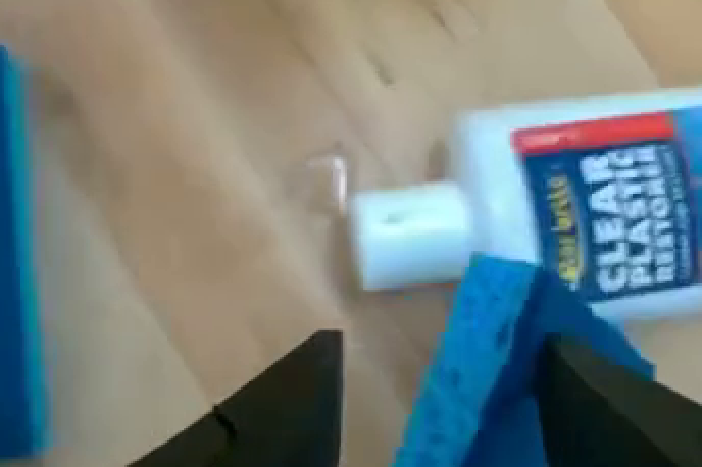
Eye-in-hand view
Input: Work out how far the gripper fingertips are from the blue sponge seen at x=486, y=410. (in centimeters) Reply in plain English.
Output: Right now, the blue sponge seen at x=486, y=410 is 1.1 cm from the gripper tips.
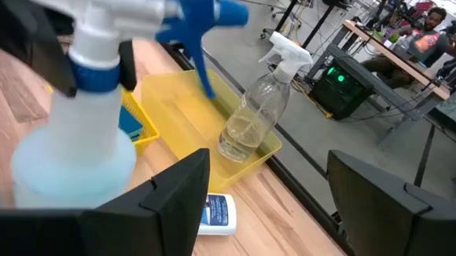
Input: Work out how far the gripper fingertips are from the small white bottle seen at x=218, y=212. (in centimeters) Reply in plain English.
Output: Right now, the small white bottle seen at x=218, y=212 is 30.9 cm from the gripper tips.
